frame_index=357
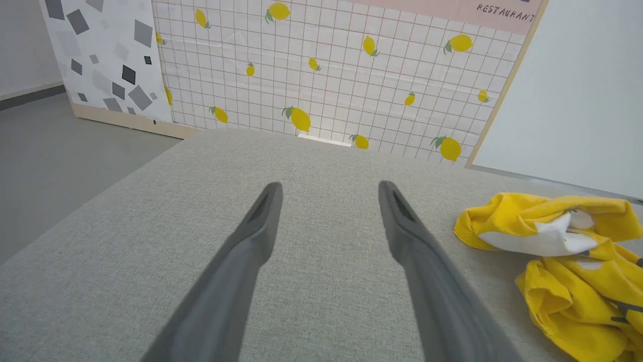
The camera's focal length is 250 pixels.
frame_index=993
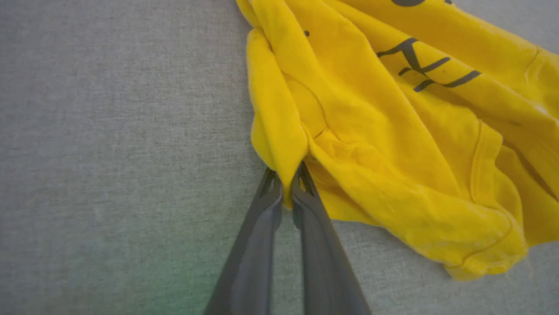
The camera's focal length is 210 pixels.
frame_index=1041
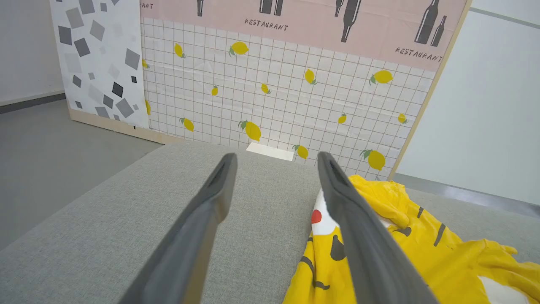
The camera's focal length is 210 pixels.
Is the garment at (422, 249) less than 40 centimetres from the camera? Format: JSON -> {"estimate": true}
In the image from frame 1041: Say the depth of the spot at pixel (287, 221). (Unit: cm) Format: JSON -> {"estimate_cm": 30.1}
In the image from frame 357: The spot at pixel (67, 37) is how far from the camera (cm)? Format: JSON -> {"estimate_cm": 93.7}
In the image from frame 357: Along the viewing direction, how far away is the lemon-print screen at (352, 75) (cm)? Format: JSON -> {"estimate_cm": 85.1}
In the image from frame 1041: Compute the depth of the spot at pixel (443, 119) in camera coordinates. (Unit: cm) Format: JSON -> {"estimate_cm": 96.8}
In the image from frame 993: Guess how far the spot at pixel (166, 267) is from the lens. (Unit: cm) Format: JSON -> {"estimate_cm": 9.3}
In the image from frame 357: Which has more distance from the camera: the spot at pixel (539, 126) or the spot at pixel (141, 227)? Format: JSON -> {"estimate": "spot at pixel (539, 126)"}
